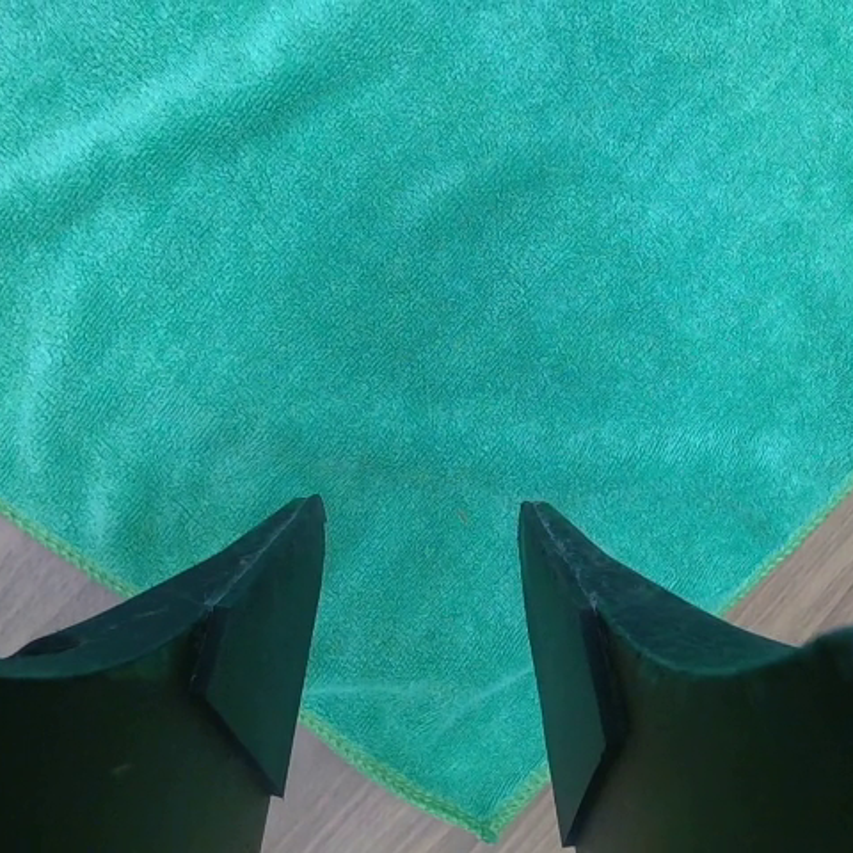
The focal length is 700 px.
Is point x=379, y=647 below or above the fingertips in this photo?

Below.

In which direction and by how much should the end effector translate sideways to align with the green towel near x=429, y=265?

0.1 cm to the right.

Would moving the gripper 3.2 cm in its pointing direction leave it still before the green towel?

Yes.

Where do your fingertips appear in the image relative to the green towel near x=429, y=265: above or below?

Below.

